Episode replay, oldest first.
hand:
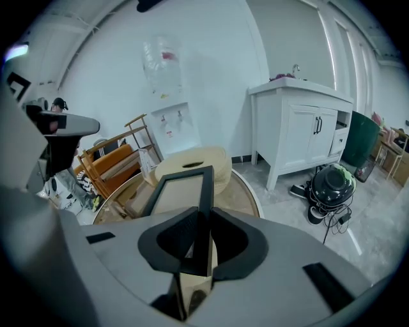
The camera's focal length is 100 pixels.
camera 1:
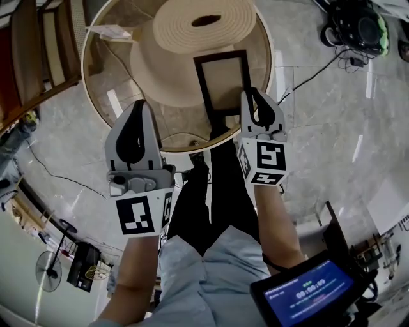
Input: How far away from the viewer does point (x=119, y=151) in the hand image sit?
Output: 963 mm
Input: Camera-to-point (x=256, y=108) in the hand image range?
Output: 750 mm
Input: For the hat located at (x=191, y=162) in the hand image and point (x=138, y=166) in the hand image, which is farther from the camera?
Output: point (x=138, y=166) in the hand image
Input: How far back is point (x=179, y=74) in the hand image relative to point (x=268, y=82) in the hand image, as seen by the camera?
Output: 103 mm
